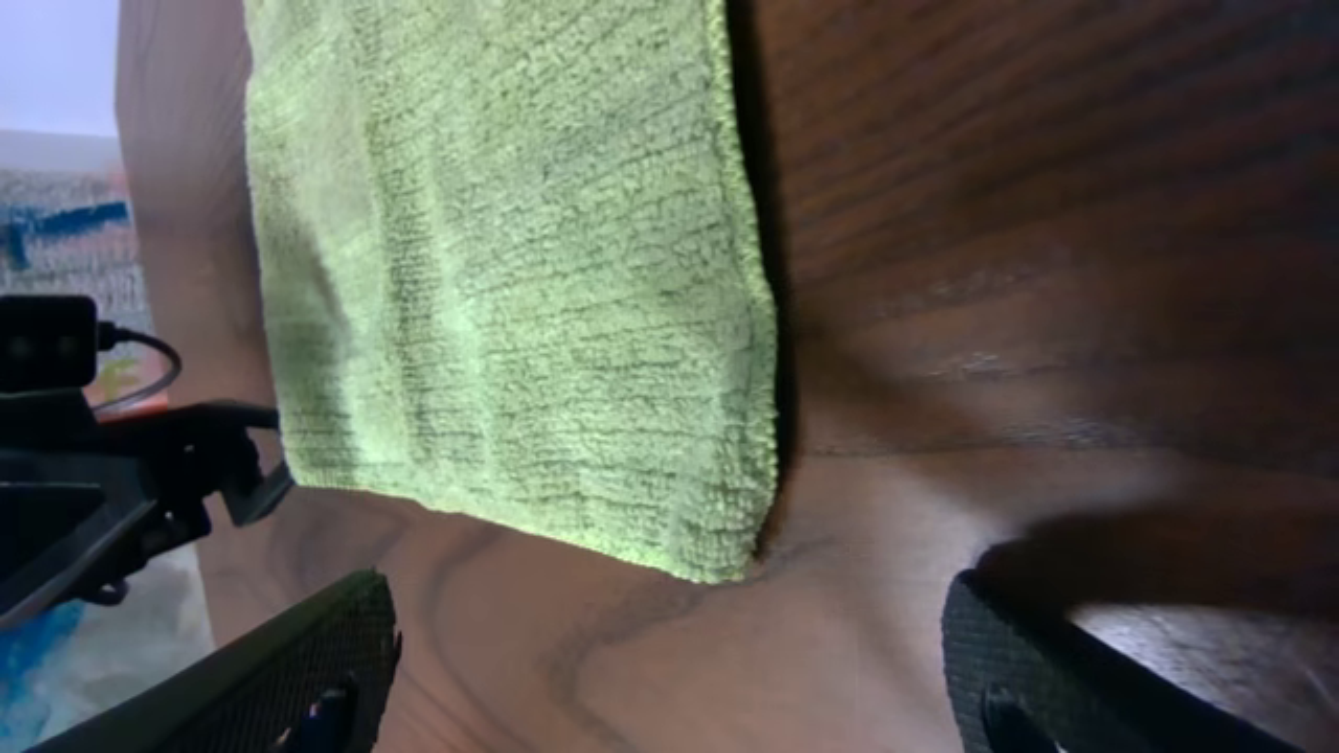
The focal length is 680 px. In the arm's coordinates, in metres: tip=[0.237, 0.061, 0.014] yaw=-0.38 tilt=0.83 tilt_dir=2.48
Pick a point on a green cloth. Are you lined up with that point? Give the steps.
Green cloth: pixel (524, 314)
Where the gripper would land if it went straight down: (799, 549)
Offset right in the picture ≈ -0.076 m
Offset up in the picture ≈ 0.033 m
Picture right, in the arm's axes = (cos(yaw), sin(yaw)) = (cos(-0.38), sin(-0.38)) = (0.929, -0.371)
Picture up, in the arm's axes = (-sin(yaw), cos(yaw)) = (0.371, 0.929)
Move = offset right · picture right + offset up · picture up = -0.076 · (0.929, -0.371) + 0.033 · (0.371, 0.929) = (-0.058, 0.059) m
Goal = tip + move = (0.237, 0.061) + (-0.058, 0.059) = (0.179, 0.120) m
Length of the move = √((-0.058)² + 0.059²) = 0.083 m
Lined up (within 0.02 m)? 0.083 ≥ 0.02, so no
